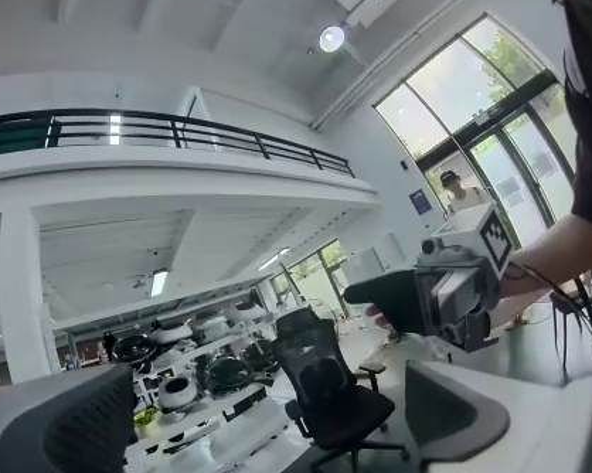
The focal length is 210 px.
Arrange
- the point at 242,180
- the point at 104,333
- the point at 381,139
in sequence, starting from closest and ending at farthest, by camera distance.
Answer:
the point at 104,333
the point at 242,180
the point at 381,139

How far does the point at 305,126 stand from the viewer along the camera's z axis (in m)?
4.80

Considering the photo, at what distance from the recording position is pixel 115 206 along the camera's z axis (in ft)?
4.31

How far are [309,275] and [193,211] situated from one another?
14.860 ft

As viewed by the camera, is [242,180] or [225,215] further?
[225,215]

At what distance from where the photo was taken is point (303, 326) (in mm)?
1553

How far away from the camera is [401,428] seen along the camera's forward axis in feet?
3.79

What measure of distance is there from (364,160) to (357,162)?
173mm

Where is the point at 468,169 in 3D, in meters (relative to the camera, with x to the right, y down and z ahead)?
(3.238, -1.329, 3.473)

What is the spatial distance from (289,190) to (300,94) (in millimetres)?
3913

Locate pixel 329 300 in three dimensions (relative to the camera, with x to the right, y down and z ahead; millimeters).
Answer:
(929, 1750, 5669)

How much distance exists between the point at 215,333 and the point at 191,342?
191mm

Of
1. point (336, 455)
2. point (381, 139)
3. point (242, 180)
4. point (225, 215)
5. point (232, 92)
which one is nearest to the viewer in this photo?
point (336, 455)

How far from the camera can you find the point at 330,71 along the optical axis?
4.62m

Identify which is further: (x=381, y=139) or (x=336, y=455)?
(x=381, y=139)

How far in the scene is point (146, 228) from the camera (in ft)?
7.06

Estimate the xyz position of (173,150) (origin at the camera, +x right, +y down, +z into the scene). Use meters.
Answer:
(-1.043, -0.772, 1.649)

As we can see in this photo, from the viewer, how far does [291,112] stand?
14.661 ft

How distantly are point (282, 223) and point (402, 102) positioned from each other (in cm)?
369.0

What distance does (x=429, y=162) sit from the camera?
12.835ft

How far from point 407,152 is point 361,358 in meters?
4.04

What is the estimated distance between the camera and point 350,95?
429.1cm

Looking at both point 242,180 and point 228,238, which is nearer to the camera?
point 242,180
